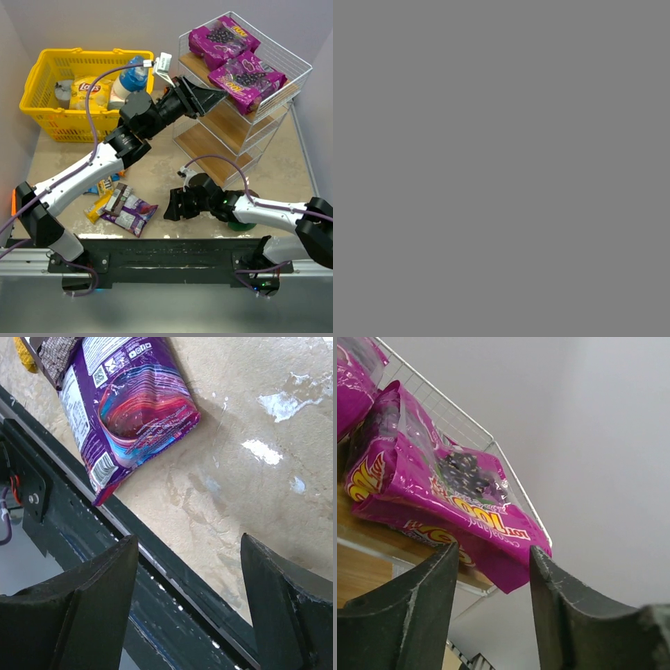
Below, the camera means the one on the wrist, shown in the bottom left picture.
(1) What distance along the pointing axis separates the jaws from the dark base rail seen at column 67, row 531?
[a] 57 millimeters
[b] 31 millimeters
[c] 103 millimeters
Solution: [c] 103 millimeters
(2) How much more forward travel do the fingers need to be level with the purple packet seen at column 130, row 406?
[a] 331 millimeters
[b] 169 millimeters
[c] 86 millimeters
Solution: [c] 86 millimeters
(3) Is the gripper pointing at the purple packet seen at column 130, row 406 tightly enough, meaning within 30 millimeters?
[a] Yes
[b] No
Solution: [b] No
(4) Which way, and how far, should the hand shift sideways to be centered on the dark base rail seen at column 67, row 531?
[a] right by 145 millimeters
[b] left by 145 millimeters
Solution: [b] left by 145 millimeters
